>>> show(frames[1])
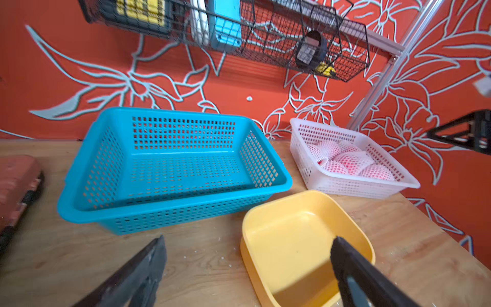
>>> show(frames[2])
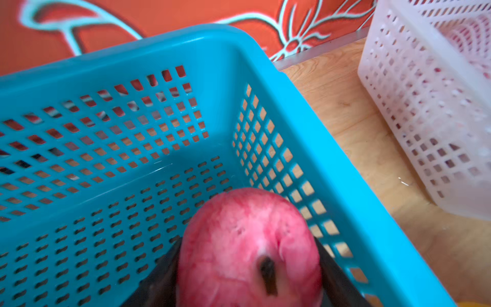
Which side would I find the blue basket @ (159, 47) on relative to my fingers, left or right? left
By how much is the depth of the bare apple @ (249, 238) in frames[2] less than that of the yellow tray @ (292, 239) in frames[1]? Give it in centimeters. 29.6
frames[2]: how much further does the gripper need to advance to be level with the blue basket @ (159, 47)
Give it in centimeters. 6.6
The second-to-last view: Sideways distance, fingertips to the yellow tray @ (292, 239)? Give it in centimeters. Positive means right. 9.2
